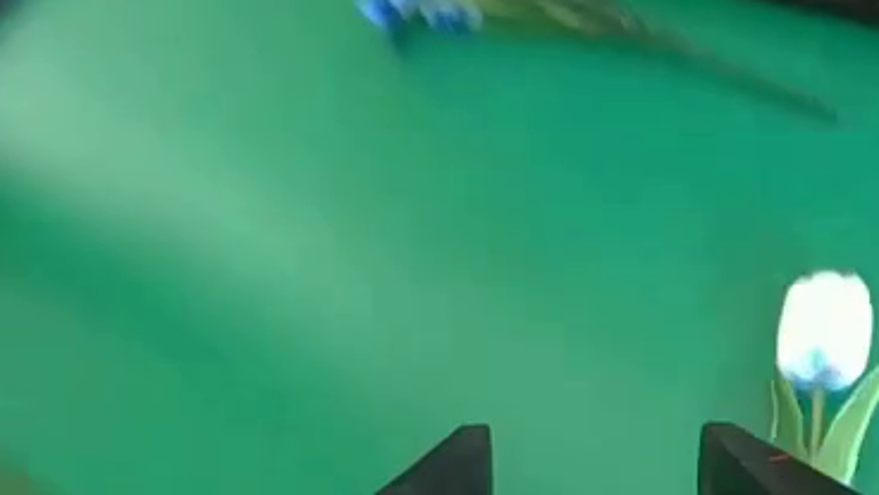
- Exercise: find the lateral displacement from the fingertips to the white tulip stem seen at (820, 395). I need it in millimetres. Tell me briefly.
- Close to 114 mm to the right.
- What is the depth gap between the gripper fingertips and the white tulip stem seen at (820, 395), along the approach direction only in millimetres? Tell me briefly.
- Still 198 mm.
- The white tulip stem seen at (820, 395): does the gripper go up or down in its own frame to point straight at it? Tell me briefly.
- The gripper should go down.
